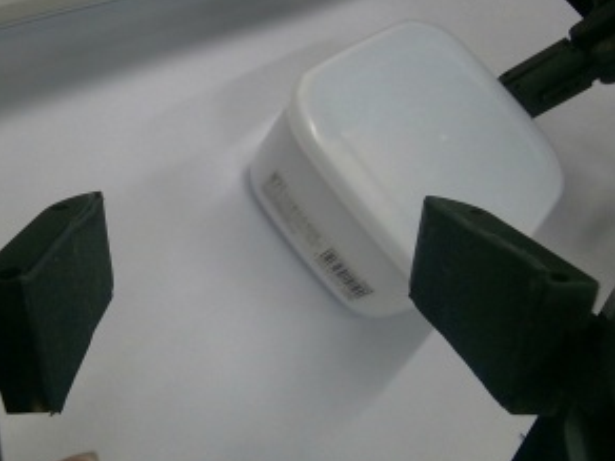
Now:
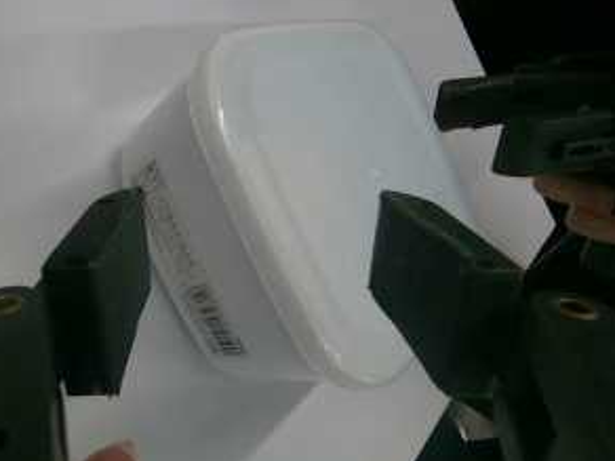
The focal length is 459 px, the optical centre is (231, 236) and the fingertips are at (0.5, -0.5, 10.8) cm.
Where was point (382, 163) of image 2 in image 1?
[456, 131]
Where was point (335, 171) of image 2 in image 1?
[413, 147]
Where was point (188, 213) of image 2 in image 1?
[307, 202]
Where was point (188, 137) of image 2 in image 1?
[295, 148]
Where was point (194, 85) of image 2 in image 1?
[291, 111]
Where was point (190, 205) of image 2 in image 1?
[307, 195]
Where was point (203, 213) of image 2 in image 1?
[317, 199]
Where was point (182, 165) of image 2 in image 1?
[295, 169]
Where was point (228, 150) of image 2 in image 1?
[324, 151]
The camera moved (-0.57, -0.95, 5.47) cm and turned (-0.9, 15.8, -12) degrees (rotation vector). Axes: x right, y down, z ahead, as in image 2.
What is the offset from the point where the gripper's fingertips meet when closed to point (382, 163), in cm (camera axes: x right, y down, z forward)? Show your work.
Same point in image 1: (456, 131)
Lens distortion: small
With the camera's turn undone = (456, 131) rotated by (0.9, -15.8, 12) degrees = (331, 166)
Disparity in x = 331 − 382 = -51 px
Pixels from centre = 331 − 231 = 100 px
Depth = (focal length × move right − pixels from centre × move ahead) / disparity = (459 × (-0.57) − 100 × 5.47) / (-51) = (-261.63 − 547) / (-51) = -808.63 / (-51) = 15.9 cm
Right of the camera = (x − centre x) × depth / focal length = (382 − 231) × 15.9 / 459 = 5.2 cm
Down from the camera = (y − centre y) × depth / focal length = (163 − 236) × 15.9 / 459 = -2.5 cm
From the fingertips = (right, down, depth) − fingertips = (5.2, -2.5, 15.9) − (0.5, -0.5, 10.8) = (4.7, -2.0, 5.1) cm
Between the fingers? no
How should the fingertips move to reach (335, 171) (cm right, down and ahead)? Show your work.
Same point in image 1: (413, 147)
Lens distortion: small
With the camera's turn undone = (413, 147) rotated by (0.9, -15.8, 12) degrees = (293, 170)
Disparity in x = 293 − 335 = -42 px
Pixels from centre = 293 − 231 = 62 px
Depth = (focal length × move right − pixels from centre × move ahead) / disparity = (459 × (-0.57) − 62 × 5.47) / (-42) = (-261.63 − 339.14) / (-42) = -600.77 / (-42) = 14.3 cm
Right of the camera = (x − centre x) × depth / focal length = (335 − 231) × 14.3 / 459 = 3.2 cm
Down from the camera = (y − centre y) × depth / focal length = (171 − 236) × 14.3 / 459 = -2.0 cm
From the fingertips = (right, down, depth) − fingertips = (3.2, -2.0, 14.3) − (0.5, -0.5, 10.8) = (2.7, -1.5, 3.5) cm
Between the fingers? no
